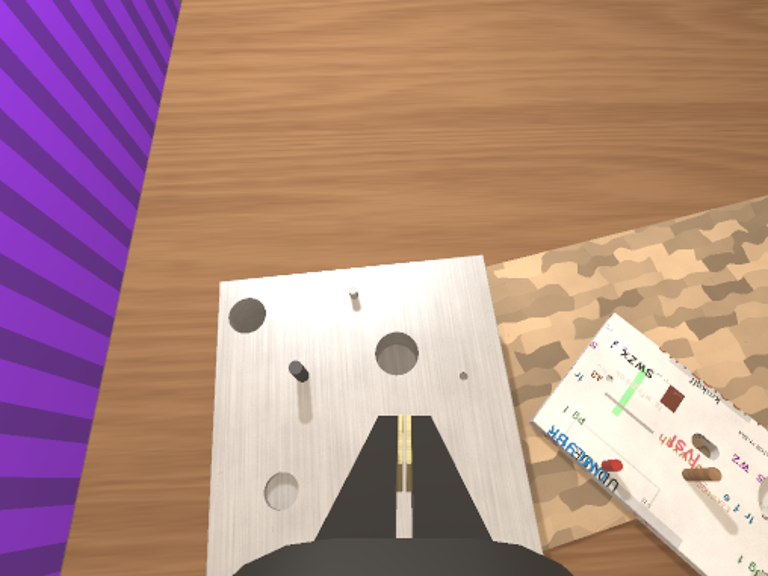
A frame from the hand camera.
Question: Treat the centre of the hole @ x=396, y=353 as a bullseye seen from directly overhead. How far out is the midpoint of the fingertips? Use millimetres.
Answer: 58 mm

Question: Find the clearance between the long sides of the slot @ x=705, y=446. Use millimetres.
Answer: 11 mm

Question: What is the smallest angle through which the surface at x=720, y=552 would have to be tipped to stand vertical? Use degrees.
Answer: 90°

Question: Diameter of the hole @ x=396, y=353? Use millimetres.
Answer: 28 mm

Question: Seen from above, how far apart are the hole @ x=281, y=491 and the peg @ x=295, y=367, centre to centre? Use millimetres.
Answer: 64 mm

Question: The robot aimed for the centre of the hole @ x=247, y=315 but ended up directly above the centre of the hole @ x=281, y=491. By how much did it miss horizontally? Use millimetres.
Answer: 108 mm

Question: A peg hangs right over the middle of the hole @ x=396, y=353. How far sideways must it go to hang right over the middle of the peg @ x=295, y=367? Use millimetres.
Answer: 60 mm

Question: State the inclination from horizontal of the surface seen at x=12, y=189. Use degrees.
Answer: 90°

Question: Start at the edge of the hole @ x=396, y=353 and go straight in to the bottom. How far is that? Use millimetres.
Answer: 34 mm

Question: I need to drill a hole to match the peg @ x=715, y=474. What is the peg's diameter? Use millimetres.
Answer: 8 mm

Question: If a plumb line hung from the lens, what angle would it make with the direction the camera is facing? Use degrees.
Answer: 20°

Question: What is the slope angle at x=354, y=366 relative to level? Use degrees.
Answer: 0°

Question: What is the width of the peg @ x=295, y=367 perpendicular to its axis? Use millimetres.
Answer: 8 mm

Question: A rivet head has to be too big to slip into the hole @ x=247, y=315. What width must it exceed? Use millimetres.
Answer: 24 mm

